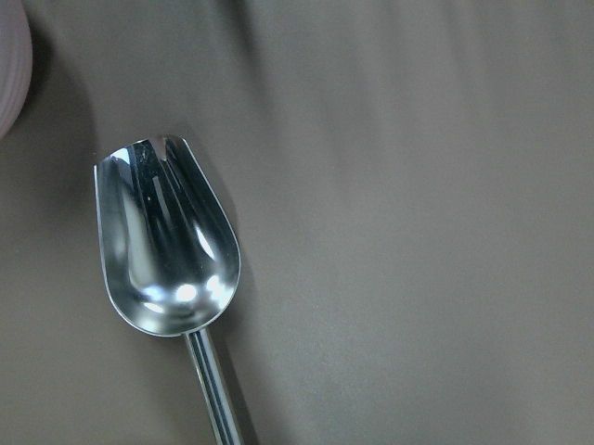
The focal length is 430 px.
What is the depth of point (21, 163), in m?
0.331
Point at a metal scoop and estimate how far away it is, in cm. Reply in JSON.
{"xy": [167, 241], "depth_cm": 31.5}
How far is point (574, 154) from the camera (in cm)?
34.0
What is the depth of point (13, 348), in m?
0.346
